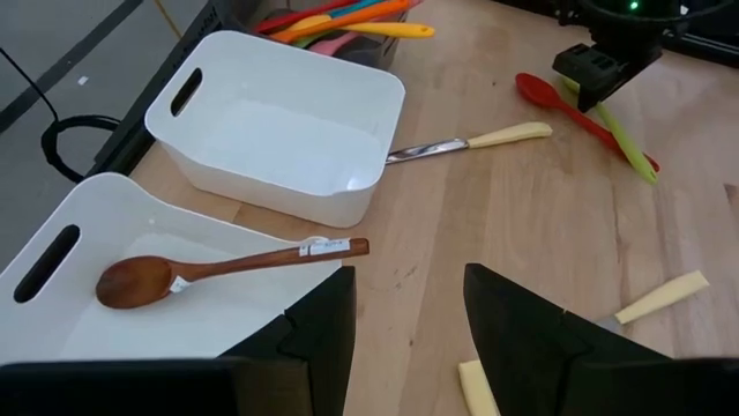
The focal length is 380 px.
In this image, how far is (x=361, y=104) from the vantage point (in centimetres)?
38.2

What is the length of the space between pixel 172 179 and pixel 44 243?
0.127m

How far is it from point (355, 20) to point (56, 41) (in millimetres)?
1829

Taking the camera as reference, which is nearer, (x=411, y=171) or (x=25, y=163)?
(x=411, y=171)

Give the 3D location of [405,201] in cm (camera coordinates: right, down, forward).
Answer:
(3.4, -1.0, 37.6)

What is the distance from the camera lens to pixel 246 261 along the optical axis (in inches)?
10.48

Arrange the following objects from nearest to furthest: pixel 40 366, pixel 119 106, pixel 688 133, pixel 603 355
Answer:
pixel 40 366, pixel 603 355, pixel 688 133, pixel 119 106

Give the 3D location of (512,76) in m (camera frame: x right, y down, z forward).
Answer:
(0.185, -0.179, 0.494)

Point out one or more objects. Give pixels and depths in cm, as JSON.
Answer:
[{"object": "small white tag", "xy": [326, 245], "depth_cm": 24.9}, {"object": "wooden spoon", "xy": [219, 268], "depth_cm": 27.4}, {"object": "white bin", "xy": [69, 312], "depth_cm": 27.4}]

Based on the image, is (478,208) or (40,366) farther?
(478,208)

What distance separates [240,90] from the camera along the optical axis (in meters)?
0.401

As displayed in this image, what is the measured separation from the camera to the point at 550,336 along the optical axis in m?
0.064

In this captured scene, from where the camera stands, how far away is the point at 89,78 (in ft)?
4.864

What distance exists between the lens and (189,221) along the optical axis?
0.961 ft

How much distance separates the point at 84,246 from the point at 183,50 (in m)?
0.266

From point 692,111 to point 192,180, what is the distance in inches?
24.86

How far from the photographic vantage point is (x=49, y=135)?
1.057 meters

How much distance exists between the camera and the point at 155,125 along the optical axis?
11.70 inches
